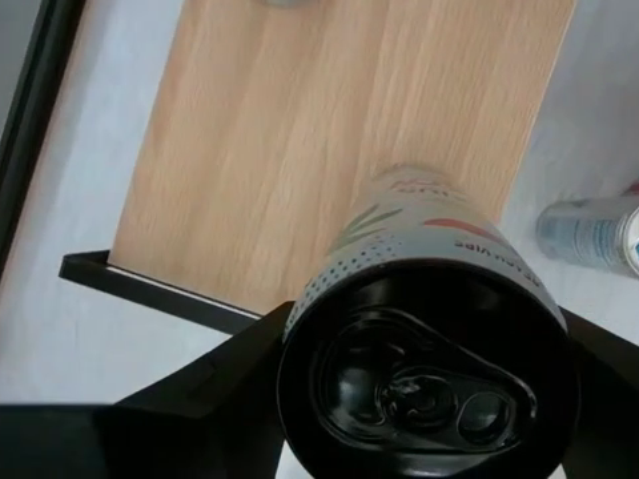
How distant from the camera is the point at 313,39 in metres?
0.225

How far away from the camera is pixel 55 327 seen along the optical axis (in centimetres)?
41.6

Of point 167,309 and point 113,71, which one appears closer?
point 167,309

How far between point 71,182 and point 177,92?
225 mm

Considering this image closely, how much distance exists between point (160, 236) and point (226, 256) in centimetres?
3.8

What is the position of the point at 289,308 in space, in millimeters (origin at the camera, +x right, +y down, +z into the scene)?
(-7, 16, 101)

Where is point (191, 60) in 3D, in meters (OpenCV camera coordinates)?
(-0.067, -0.094, 0.234)

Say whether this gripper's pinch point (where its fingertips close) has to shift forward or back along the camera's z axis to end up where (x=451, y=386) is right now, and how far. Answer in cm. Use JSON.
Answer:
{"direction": "back", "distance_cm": 3.2}

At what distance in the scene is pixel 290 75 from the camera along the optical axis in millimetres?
228

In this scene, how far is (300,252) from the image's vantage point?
0.761 ft

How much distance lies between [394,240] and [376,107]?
156mm

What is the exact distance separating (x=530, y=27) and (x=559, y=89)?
169 millimetres

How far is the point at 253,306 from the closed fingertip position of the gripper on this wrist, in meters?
0.142

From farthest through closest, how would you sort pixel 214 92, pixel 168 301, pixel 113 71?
pixel 113 71
pixel 214 92
pixel 168 301

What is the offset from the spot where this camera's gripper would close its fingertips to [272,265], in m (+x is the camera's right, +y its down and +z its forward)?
(-0.046, -0.006, 0.127)

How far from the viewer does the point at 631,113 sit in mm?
342

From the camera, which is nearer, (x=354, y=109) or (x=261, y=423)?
(x=261, y=423)

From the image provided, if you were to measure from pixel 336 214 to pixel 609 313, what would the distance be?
0.939 feet

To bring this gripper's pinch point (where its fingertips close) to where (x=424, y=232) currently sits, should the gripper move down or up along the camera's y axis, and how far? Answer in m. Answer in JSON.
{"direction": "up", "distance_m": 0.022}

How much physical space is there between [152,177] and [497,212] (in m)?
0.184

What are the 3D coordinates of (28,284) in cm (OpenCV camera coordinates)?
(-26.1, 4.0, 41.6)

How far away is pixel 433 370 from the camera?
7.6 cm

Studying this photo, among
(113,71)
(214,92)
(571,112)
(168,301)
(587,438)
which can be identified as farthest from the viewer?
(113,71)

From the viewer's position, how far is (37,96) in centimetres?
39.4

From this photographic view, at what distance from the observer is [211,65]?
233mm

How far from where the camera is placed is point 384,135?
22.3 cm

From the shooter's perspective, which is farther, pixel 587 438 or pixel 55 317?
pixel 55 317
